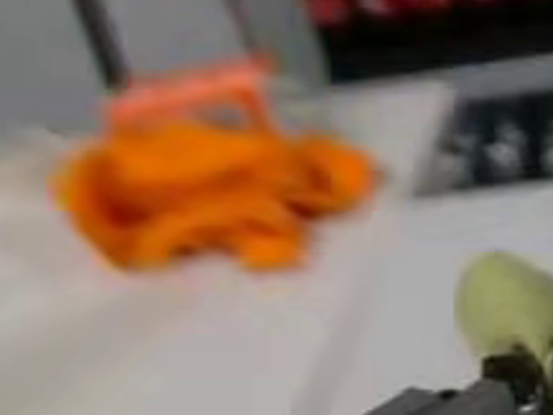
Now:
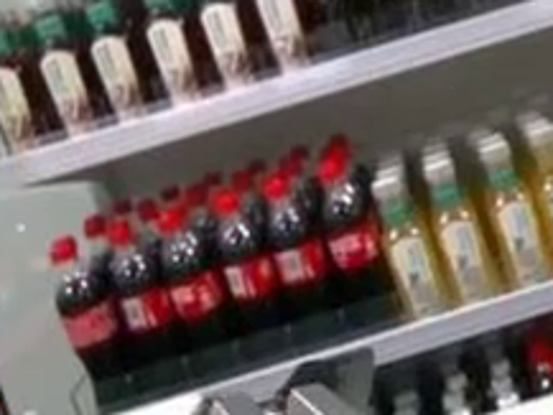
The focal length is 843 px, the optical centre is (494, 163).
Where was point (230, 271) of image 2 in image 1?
out of view
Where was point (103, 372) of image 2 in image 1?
[337, 47]
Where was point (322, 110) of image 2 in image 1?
out of view
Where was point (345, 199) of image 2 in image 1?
out of view
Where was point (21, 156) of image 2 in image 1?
out of view
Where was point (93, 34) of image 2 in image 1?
out of view
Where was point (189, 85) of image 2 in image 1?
out of view
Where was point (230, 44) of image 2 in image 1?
out of view
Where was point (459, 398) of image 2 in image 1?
out of view
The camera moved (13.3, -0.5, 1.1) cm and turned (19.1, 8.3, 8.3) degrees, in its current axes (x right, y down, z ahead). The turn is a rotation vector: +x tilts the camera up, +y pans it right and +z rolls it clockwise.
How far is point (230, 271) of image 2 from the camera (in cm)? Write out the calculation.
Same point in image 1: out of view, so can't triangulate
Depth by eye ≈ 107.9 cm
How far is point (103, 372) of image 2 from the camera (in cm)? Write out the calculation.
Same point in image 1: (337, 47)
Lens distortion: small
Corrected for the turn = (337, 47) rotated by (-19.1, -8.3, -8.3) degrees = (207, 366)
Disparity in x = 207 - 103 = 104 px
Pixels from centre = 207 - 494 = -287 px
Depth = (focal length · move right - pixels from centre · move ahead) / disparity = (843 · 13.3 - (-287) · 1.1) / 104 = (11211.9 - (-315.7)) / 104 = 11527.6 / 104 = 110.8 cm
